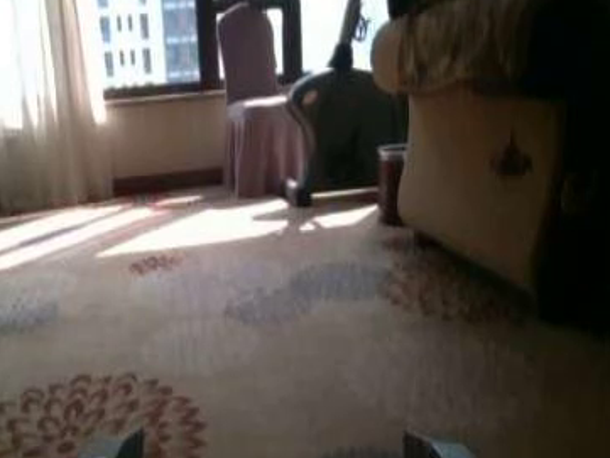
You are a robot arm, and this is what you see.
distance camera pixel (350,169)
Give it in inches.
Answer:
126.3
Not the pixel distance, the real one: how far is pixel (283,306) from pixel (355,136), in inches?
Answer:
63.4
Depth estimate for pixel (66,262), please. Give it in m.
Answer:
2.259
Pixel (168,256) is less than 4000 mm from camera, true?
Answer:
Yes
